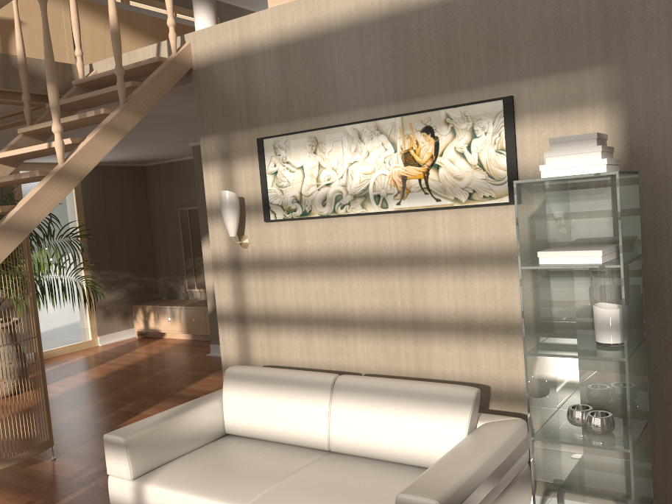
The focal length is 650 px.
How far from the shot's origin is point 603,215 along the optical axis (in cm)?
252

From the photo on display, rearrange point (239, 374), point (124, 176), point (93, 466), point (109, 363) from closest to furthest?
point (239, 374) → point (93, 466) → point (109, 363) → point (124, 176)

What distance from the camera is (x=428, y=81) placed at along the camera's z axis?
318cm

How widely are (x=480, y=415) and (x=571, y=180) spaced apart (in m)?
1.11

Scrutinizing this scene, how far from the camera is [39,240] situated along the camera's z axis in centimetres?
637

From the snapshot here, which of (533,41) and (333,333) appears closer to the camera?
(533,41)

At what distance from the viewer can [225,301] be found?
13.5 feet

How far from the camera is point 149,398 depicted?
5.85m

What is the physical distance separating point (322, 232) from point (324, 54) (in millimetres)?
959

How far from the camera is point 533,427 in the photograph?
243 centimetres

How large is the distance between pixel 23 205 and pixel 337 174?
61.3 inches

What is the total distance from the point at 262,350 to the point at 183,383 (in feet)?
8.50

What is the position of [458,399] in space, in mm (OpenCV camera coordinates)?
(526, 633, 2777)

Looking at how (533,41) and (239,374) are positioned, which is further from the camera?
(239,374)

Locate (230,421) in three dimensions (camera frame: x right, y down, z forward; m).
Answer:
(-0.56, 0.91, 3.48)

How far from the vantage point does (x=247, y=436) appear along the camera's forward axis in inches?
135

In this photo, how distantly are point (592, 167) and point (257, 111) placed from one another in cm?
212

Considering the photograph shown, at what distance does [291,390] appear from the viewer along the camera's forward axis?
3.28 metres

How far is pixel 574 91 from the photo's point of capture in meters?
2.80

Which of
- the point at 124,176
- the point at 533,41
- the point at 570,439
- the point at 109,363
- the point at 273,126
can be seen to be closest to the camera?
the point at 570,439

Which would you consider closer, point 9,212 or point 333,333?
point 9,212

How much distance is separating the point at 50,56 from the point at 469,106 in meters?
2.09

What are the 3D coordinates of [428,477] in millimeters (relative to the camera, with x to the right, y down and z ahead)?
(329, 798, 2300)
